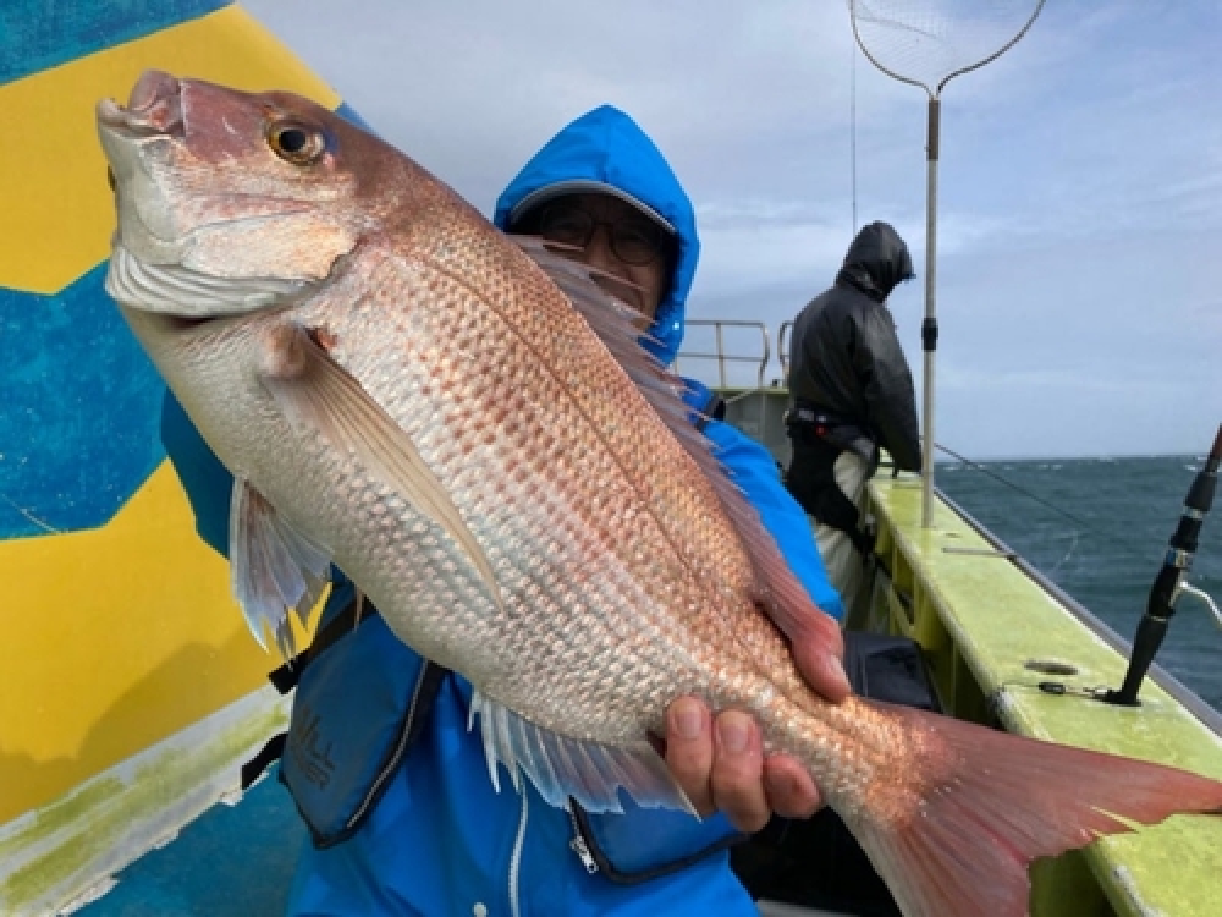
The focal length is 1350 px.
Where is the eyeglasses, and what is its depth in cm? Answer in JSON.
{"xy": [617, 231], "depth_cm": 168.8}
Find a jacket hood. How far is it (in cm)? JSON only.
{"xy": [626, 179], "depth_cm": 161.7}
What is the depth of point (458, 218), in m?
1.20
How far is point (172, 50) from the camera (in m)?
1.93
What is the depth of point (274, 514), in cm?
118.9
